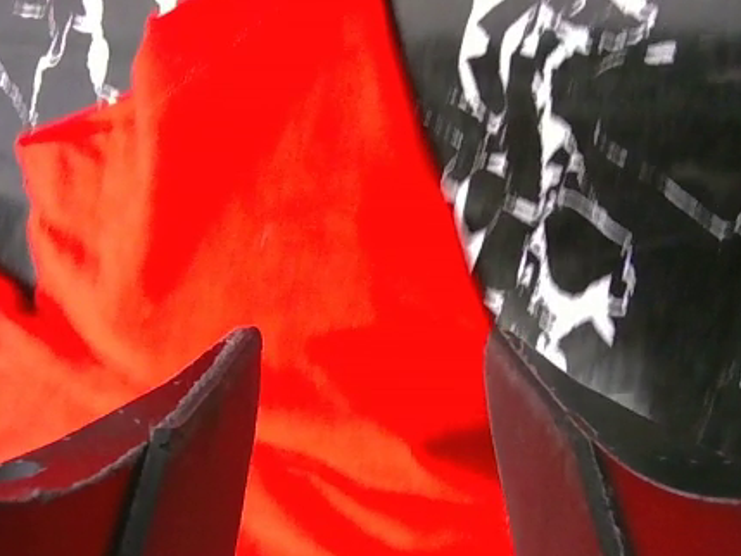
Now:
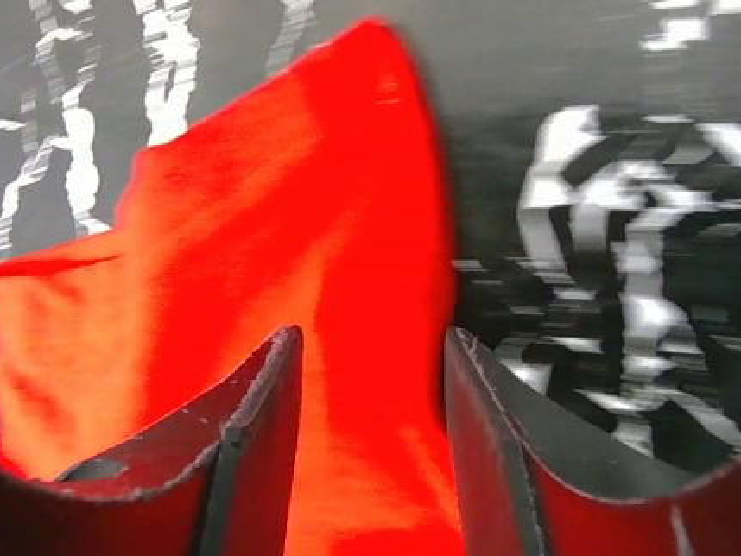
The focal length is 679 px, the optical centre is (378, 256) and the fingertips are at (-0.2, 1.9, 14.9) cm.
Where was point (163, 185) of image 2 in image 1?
[164, 50]
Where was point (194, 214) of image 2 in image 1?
[190, 78]
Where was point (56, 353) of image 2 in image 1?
[82, 204]
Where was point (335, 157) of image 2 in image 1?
[302, 17]
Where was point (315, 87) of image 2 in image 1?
out of view
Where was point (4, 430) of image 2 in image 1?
[41, 273]
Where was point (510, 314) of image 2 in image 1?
[452, 148]
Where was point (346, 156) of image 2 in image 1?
[311, 15]
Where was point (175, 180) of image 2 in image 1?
[173, 45]
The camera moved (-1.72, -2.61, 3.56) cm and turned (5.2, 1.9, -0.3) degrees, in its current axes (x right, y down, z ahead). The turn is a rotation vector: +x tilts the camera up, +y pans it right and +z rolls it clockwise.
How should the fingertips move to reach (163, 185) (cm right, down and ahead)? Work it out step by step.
Match in image 1: (164, 50)
Lens distortion: small
Without the rotation = (164, 50) rotated by (-5.2, -1.9, 0.3) degrees = (145, 113)
Disparity in y = 113 - 185 = -72 px
Pixels from centre = 113 - 256 = -143 px
Depth = (focal length * move down - pixels from centre * move ahead) / disparity = (679 * (-2.61) - (-143) * 3.56) / (-72) = (-1772.19 - (-509.08)) / (-72) = -1263.11 / (-72) = 17.5 cm
Right of the camera = (x - centre x) * depth / focal length = (163 - 378) * 17.5 / 679 = -5.5 cm
Down from the camera = (y - centre y) * depth / focal length = (185 - 256) * 17.5 / 679 = -1.8 cm
From the fingertips = (right, down, depth) - fingertips = (-5.5, -1.8, 17.5) - (-0.2, 1.9, 14.9) = (-5.3, -3.7, 2.6) cm
Would closing now pinch that exact spot? no
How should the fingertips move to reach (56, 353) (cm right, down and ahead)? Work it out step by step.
Match in image 1: (82, 204)
Lens distortion: small
Without the rotation = (82, 204) rotated by (-5.2, -1.9, 0.3) degrees = (56, 264)
Disparity in y = 264 - 353 = -89 px
Pixels from centre = 264 - 256 = 8 px
Depth = (focal length * move down - pixels from centre * move ahead) / disparity = (679 * (-2.61) - 8 * 3.56) / (-89) = (-1772.19 - 28.48) / (-89) = -1800.67 / (-89) = 20.2 cm
Right of the camera = (x - centre x) * depth / focal length = (56 - 378) * 20.2 / 679 = -9.6 cm
Down from the camera = (y - centre y) * depth / focal length = (353 - 256) * 20.2 / 679 = 2.9 cm
From the fingertips = (right, down, depth) - fingertips = (-9.6, 2.9, 20.2) - (-0.2, 1.9, 14.9) = (-9.4, 1.0, 5.3) cm
Would closing now pinch that exact spot? no
